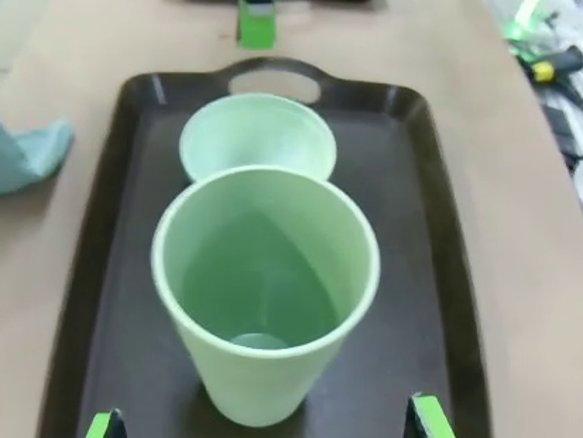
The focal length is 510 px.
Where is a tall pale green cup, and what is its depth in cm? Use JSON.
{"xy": [264, 260], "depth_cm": 27.4}
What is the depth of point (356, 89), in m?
0.46
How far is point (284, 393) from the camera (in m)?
0.23
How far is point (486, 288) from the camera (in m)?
0.37
